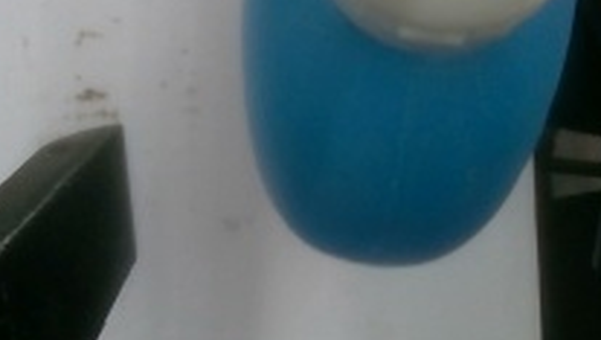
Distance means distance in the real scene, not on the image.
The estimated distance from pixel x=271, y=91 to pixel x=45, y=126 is 10.9 inches.
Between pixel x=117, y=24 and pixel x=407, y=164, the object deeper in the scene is pixel x=117, y=24.
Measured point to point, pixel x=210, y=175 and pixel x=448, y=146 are 10.1 inches apart.
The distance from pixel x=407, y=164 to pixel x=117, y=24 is 11.3 inches.
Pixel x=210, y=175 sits 13.3 inches from the camera.
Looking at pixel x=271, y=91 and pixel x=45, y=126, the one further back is pixel x=45, y=126.
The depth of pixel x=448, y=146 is 3.5 inches.
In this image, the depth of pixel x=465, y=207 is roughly 3.9 inches.
